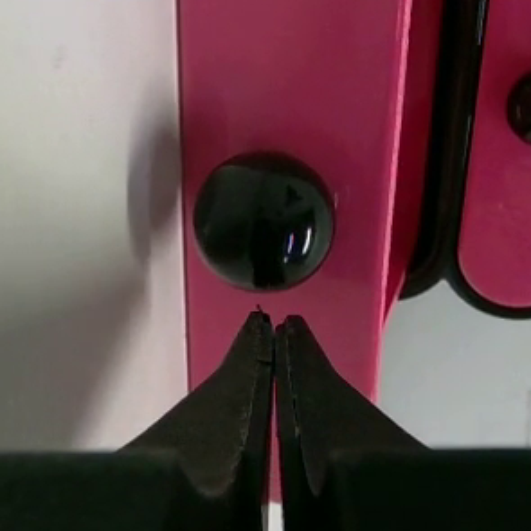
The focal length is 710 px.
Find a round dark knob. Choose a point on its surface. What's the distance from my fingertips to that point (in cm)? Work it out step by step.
Where the fingertips would meet: pixel (273, 329), depth ≈ 14.9 cm
Round dark knob: pixel (263, 213), depth ≈ 14.1 cm
Ahead = object depth - fingertip depth = 14.1 - 14.9 = -0.8 cm
Right of the fingertips ≈ -0.2 cm
Down from the fingertips ≈ -2.4 cm
Distance = √(ahead² + right² + down²) = √((-0.8)² + (-0.2)² + (-2.4)²) = 2.5 cm
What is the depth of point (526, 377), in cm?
50.1
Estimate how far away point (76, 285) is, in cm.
12.2
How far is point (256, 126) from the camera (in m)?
0.159
